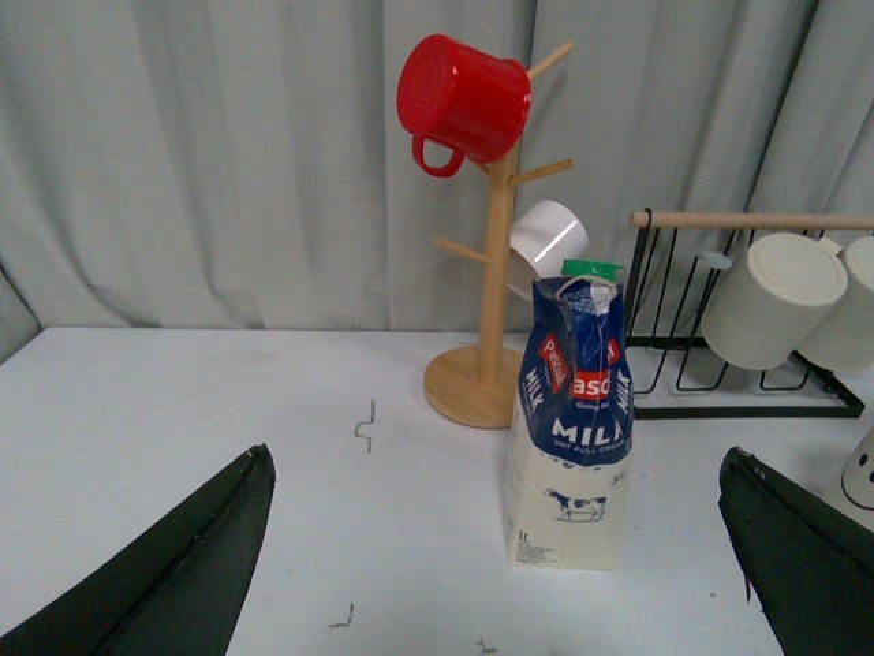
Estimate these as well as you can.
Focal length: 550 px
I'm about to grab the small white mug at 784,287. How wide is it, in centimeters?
7.6
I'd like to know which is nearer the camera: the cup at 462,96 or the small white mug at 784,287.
cup
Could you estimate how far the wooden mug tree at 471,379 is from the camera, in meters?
0.535
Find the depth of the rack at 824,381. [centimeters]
54.8
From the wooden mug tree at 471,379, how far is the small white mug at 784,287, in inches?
10.8
